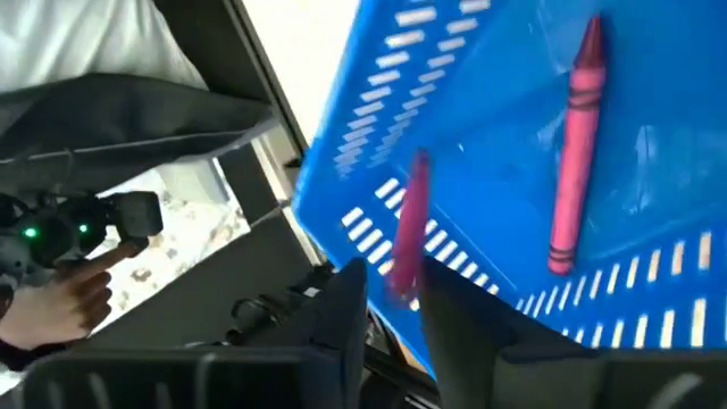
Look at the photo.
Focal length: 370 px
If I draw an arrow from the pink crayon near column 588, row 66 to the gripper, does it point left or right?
left
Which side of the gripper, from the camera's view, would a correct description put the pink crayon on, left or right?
right
